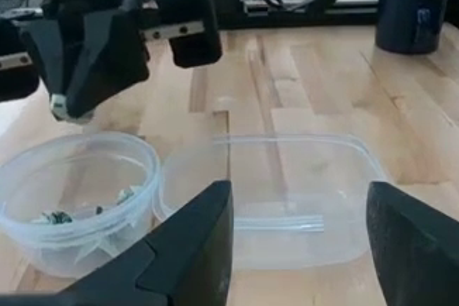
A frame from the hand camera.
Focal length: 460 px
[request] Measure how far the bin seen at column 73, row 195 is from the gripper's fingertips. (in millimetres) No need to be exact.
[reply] Around 342 mm to the bin seen at column 73, row 195.
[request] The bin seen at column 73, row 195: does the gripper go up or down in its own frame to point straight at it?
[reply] Shift down.
